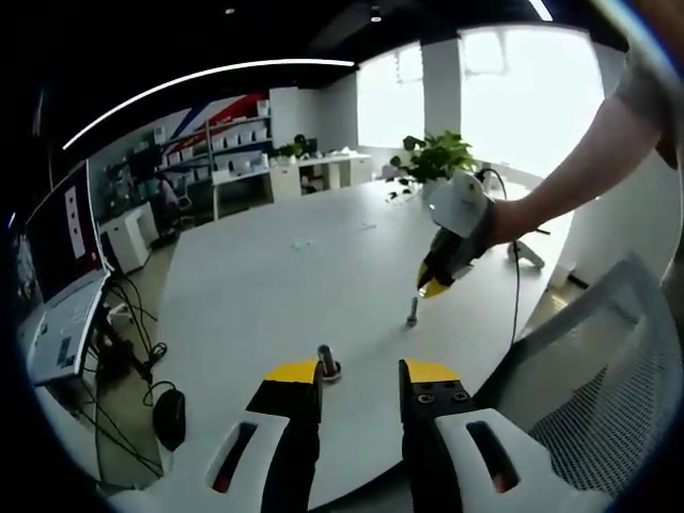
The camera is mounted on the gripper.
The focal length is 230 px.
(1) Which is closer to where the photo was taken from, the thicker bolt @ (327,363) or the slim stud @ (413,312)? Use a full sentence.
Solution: Comparing the thicker bolt @ (327,363) and the slim stud @ (413,312), the smaller distance from the camera belongs to the thicker bolt.
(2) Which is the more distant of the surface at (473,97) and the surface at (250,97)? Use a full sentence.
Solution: Between the surface at (473,97) and the surface at (250,97), the object deeper in the scene is the surface at (250,97).
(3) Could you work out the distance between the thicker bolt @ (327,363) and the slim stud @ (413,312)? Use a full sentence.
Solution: The actual distance between the thicker bolt @ (327,363) and the slim stud @ (413,312) is close to 17.8 cm.
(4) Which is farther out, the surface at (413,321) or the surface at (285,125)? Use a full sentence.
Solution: Given the surface at (413,321) and the surface at (285,125), the farther one from the lens is the surface at (285,125).
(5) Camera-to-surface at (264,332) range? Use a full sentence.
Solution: The picture puts the surface at (264,332) at a depth of 38.6 cm.
